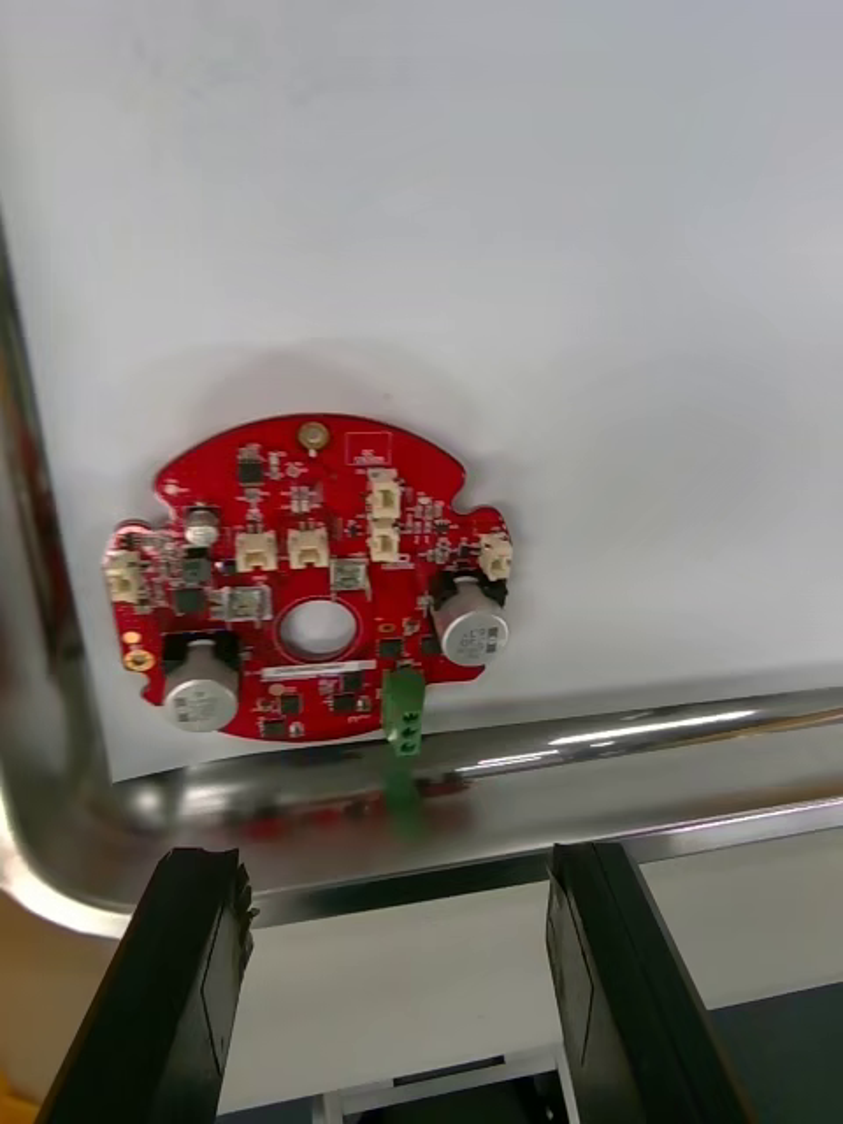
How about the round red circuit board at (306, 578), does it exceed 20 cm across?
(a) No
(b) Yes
a
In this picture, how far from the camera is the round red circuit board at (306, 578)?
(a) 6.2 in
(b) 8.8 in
a
